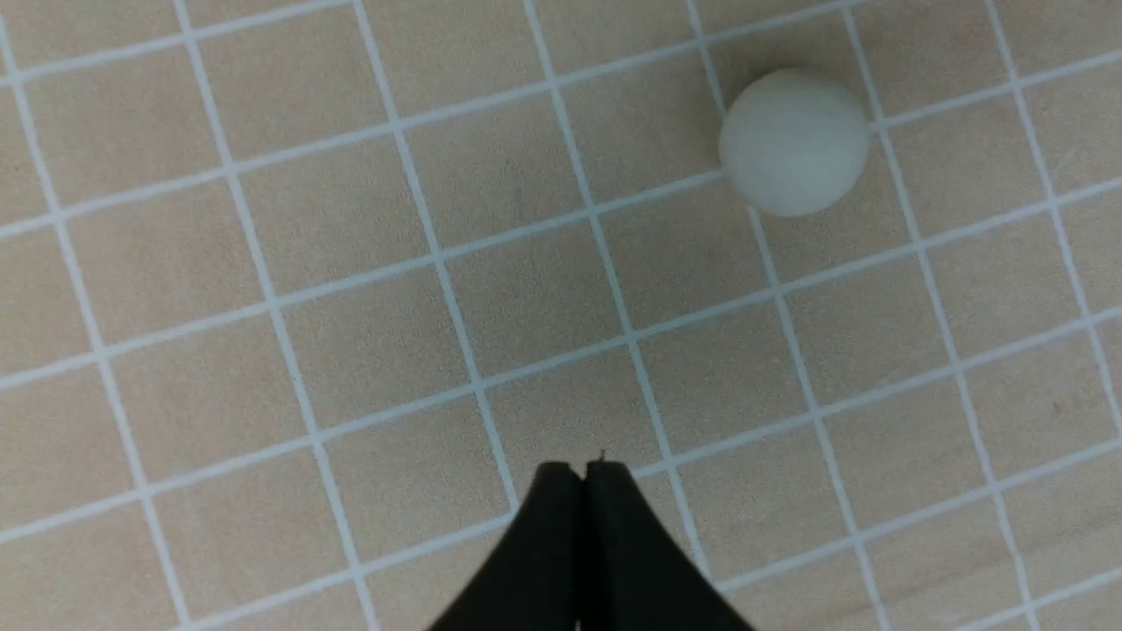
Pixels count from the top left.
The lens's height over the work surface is 23.0 centimetres.
